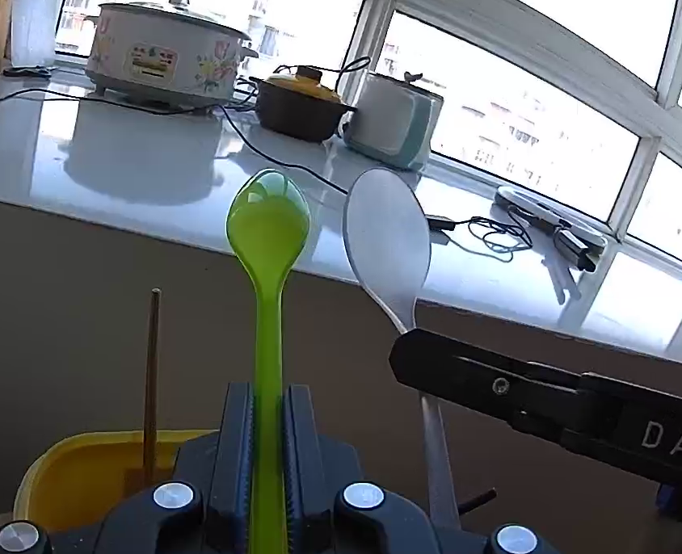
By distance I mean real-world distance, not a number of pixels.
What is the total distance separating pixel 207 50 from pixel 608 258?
822mm

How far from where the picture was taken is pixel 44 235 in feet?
0.89

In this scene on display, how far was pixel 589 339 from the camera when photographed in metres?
0.41

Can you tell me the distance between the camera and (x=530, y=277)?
523mm

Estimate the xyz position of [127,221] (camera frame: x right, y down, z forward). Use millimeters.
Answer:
(-135, -36, 296)

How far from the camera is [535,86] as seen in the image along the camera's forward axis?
3.687 ft

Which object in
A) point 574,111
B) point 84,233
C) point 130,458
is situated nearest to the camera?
point 130,458

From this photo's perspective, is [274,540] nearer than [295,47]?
Yes

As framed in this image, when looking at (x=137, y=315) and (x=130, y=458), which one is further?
(x=137, y=315)

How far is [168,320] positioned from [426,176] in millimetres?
684

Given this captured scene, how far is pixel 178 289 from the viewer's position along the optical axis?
1.008 ft

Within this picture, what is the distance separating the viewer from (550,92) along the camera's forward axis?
1138 mm

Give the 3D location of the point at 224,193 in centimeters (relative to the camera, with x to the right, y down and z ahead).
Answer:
(-9.9, -7.2, 41.5)

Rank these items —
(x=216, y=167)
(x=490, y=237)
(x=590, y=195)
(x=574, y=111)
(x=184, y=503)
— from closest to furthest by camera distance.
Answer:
(x=184, y=503), (x=216, y=167), (x=490, y=237), (x=574, y=111), (x=590, y=195)

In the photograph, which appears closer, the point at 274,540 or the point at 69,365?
the point at 274,540

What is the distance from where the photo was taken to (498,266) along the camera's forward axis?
51.5 cm

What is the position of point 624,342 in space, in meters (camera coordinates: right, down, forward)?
(0.290, 0.065, 0.445)

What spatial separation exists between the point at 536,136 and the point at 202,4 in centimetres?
86.4

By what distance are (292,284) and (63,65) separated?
2.800 ft

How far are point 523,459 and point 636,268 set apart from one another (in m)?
0.71

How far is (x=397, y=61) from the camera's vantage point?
1.03 meters

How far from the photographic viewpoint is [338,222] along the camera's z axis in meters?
0.45

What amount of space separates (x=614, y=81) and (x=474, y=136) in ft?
1.51
